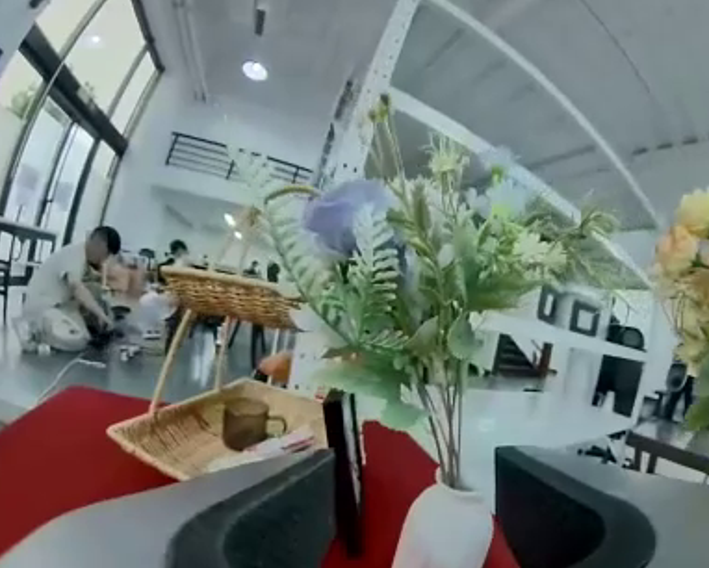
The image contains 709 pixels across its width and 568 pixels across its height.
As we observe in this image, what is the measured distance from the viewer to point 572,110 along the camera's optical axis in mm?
774

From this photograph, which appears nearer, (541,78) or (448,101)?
(541,78)

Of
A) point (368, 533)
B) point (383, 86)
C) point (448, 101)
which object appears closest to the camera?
point (368, 533)

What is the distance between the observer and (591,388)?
152.3cm

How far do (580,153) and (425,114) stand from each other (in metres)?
0.934

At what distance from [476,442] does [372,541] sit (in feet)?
2.279

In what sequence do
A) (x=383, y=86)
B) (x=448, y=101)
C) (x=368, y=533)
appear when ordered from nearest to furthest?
(x=368, y=533), (x=383, y=86), (x=448, y=101)

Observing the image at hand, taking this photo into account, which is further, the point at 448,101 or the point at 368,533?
the point at 448,101

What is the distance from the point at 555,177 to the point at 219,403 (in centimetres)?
169.9

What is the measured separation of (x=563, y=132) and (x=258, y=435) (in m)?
1.391

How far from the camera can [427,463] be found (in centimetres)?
38.1

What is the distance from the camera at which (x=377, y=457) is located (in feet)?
1.234

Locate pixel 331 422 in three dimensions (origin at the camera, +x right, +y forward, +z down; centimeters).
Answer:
(-2.0, 19.3, 10.1)

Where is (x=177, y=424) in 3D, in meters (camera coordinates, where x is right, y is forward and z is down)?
(-0.223, 0.299, 0.163)

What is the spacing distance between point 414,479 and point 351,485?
0.653 feet

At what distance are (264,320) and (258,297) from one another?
0.034 meters

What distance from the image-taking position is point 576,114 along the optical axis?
0.783 metres

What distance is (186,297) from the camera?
10.39 inches

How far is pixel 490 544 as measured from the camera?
19.8 cm

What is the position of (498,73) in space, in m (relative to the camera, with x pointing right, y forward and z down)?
(0.453, 0.770, -0.740)

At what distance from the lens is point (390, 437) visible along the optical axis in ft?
1.514

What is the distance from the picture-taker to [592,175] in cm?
106.1
